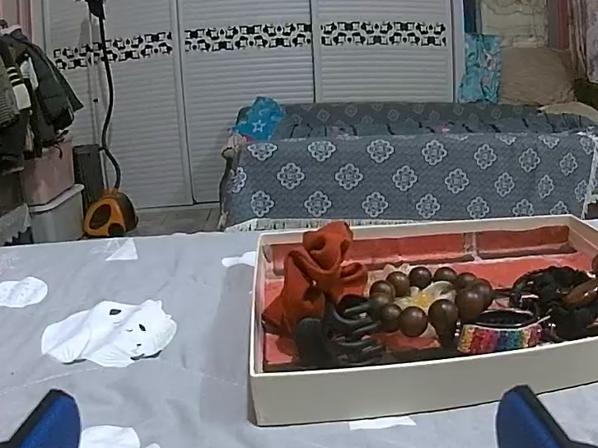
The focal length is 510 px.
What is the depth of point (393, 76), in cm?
339.3
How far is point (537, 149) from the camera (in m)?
1.547
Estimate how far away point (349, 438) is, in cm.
25.0
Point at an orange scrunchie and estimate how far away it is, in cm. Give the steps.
Pixel: (318, 271)
Edge pixels: (288, 252), (324, 297)
Apparent size = sqrt((324 - 288)^2 + (297 - 252)^2) = 58 px
Real size ≈ 3.7 cm
Distance from the camera = focal length * real size / apparent size = 510 * 3.7 / 58 = 32.5 cm
